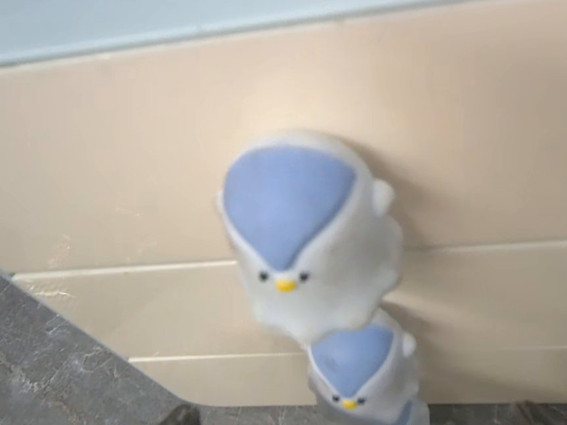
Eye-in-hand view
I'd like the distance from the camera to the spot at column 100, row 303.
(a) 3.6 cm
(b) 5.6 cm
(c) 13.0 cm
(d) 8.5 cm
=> (c)
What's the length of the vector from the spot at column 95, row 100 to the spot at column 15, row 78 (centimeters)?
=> 1.1 cm.
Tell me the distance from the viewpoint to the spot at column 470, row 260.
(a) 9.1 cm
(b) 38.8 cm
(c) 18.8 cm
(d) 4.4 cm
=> (a)
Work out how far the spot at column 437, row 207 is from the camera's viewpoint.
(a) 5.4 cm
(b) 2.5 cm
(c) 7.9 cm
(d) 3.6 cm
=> (c)
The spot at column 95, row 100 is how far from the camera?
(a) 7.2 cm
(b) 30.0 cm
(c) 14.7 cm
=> (a)
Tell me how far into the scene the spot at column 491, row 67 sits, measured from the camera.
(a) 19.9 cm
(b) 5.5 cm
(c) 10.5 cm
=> (b)
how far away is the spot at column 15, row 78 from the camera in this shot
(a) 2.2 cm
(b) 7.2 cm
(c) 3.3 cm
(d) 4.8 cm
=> (b)
